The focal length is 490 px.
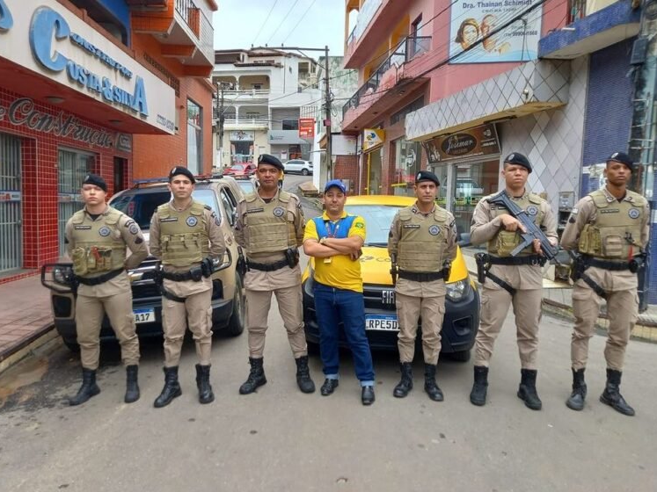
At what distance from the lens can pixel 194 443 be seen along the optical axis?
3.18 metres

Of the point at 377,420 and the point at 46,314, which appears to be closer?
the point at 377,420

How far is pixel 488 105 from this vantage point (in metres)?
10.3

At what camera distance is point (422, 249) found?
3978 mm

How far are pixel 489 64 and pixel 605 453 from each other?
12.4 meters

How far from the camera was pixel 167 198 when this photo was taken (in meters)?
6.14

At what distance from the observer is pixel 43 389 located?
13.8 ft

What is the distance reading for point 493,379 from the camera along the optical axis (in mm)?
4417

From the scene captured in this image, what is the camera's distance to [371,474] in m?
2.83

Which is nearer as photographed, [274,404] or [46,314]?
[274,404]

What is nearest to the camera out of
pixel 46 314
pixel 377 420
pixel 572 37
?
pixel 377 420

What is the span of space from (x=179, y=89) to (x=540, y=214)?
1518 cm

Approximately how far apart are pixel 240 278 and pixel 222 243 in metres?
1.51

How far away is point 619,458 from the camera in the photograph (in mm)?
3104

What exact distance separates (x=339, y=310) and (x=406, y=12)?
54.6 feet

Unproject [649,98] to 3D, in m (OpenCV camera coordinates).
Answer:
(3.97, -1.82, 6.11)

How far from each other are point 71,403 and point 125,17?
10782mm

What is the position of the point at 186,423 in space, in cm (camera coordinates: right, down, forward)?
(-100, 126, 346)

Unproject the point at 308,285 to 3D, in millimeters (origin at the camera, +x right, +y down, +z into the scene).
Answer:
(-191, 377, 4623)

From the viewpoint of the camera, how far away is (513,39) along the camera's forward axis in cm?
1307

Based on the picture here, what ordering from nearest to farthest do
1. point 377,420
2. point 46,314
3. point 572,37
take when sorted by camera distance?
point 377,420, point 46,314, point 572,37

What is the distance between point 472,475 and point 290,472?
1.05 m

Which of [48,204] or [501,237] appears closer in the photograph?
[501,237]
